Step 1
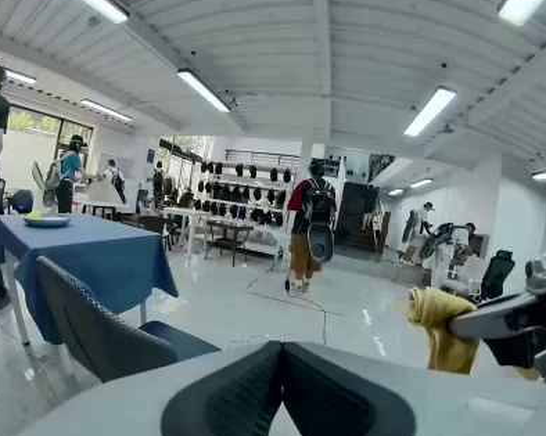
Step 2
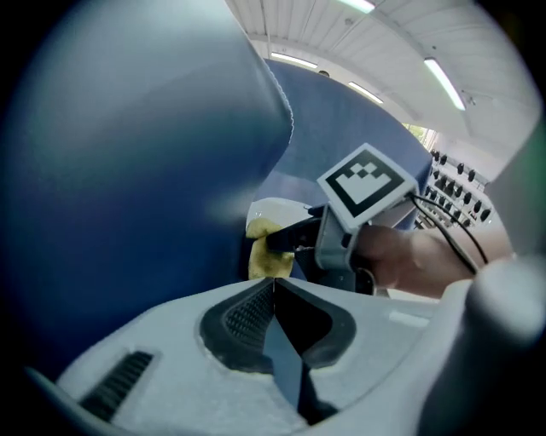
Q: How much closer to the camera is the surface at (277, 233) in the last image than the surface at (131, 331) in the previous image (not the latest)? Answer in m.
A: 0.14
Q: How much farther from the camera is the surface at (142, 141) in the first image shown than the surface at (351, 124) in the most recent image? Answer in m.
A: 5.13
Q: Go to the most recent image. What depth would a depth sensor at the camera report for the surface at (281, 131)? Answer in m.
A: 0.17
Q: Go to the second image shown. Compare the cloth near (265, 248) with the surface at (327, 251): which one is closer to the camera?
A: surface at (327, 251)
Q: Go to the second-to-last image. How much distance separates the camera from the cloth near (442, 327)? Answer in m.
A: 0.18
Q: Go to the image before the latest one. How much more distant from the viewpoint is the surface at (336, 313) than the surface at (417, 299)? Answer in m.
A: 1.88
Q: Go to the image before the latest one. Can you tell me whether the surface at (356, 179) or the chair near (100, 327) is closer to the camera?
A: chair near (100, 327)
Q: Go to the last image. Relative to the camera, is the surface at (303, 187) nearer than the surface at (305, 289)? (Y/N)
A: N
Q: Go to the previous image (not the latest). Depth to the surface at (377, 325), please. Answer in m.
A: 1.86
